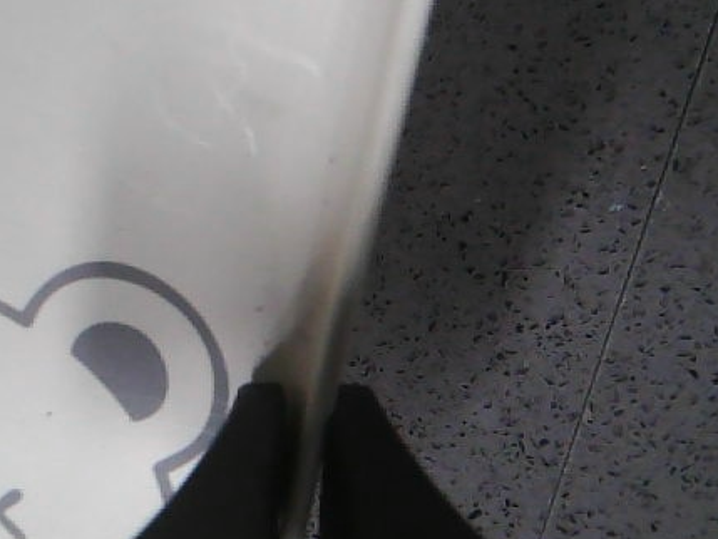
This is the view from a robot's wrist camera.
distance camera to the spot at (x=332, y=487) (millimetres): 95
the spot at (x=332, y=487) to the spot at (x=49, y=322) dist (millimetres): 63
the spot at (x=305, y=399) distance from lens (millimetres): 121
